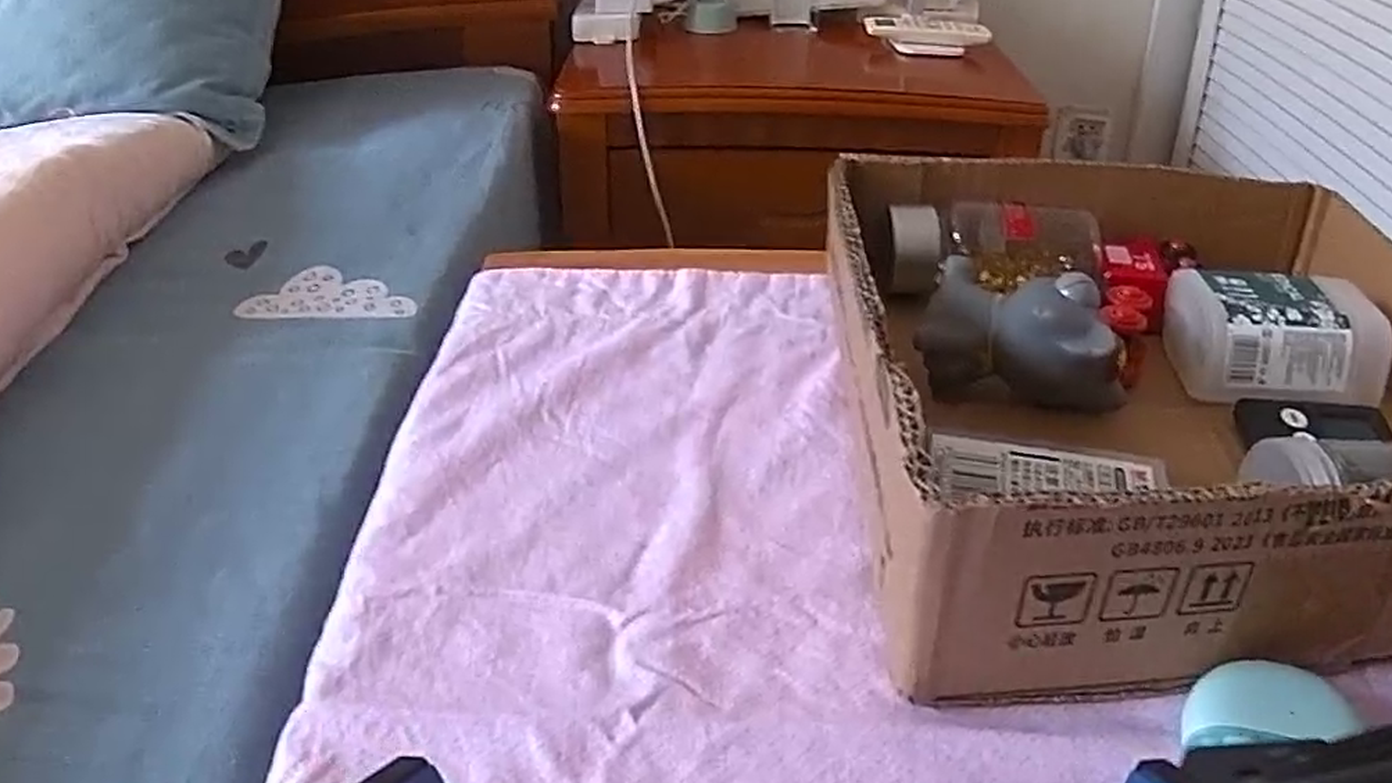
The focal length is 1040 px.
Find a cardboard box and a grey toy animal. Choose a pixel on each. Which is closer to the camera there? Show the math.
Cardboard box: at (1030, 596), depth ≈ 26.0 cm
Grey toy animal: at (1038, 332), depth ≈ 33.6 cm
Compare the depths: 26.0 < 33.6
Answer: cardboard box
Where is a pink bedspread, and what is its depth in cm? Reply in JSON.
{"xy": [605, 596], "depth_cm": 31.6}
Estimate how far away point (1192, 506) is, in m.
0.24
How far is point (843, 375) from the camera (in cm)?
40.0
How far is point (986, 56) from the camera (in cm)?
101.9
